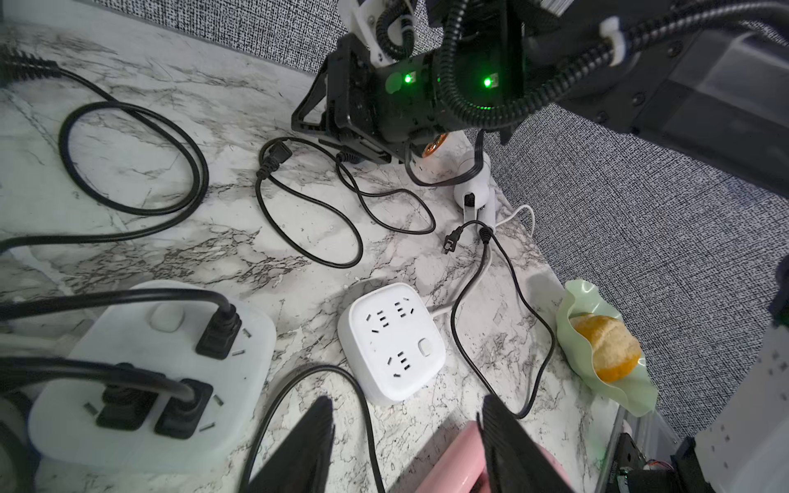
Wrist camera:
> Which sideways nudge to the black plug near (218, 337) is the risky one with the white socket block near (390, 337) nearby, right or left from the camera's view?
right
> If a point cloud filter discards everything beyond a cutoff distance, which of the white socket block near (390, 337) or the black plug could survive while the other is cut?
the black plug
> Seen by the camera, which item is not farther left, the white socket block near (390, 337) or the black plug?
the white socket block
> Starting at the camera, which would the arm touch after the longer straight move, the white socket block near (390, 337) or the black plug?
the white socket block
